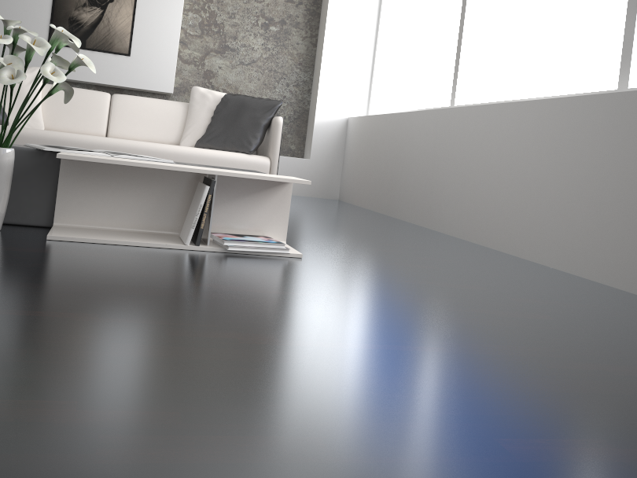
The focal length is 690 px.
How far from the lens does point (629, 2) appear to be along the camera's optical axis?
3325mm

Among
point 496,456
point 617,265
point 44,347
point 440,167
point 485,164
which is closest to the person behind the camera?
point 496,456

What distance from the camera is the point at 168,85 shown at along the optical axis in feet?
21.8

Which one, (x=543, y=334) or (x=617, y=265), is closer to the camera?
(x=543, y=334)

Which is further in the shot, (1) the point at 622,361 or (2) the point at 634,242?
(2) the point at 634,242

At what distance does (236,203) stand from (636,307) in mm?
1641

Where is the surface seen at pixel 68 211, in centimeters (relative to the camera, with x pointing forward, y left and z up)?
(282, 101, 12)

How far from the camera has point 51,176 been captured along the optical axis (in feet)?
9.23

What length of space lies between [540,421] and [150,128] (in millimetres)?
4132

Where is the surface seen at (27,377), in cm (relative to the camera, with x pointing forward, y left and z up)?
(117, 47, -22)

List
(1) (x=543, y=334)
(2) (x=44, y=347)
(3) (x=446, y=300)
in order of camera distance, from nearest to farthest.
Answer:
(2) (x=44, y=347), (1) (x=543, y=334), (3) (x=446, y=300)

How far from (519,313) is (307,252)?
1.07m

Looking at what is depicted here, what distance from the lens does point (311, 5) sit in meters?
7.15

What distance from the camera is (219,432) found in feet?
3.43

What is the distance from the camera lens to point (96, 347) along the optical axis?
1.37 m

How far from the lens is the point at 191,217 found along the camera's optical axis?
9.07ft

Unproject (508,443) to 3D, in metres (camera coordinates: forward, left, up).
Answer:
(1.13, -0.30, -0.32)

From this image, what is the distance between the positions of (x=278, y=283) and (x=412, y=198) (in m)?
3.23

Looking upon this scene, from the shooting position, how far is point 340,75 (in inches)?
278

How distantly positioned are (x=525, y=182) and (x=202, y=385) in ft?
9.65

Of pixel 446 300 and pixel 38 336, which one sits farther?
pixel 446 300

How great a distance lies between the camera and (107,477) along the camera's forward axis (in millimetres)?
875

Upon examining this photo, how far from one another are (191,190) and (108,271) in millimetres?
898
